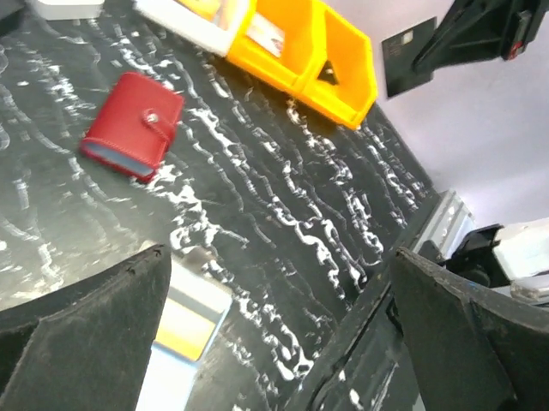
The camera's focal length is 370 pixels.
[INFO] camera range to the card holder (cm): 36
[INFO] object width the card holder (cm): 7
